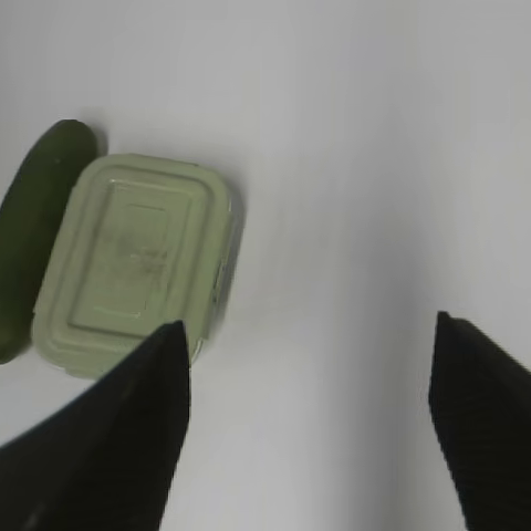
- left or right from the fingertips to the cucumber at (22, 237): left
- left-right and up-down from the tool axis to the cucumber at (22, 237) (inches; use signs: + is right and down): (-7.3, 2.8)
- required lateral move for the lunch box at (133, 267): left
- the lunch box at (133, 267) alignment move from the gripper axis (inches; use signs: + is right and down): (-4.3, 3.1)
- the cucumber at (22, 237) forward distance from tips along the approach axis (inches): 9.2
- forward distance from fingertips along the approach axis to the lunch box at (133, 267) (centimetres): 20.7
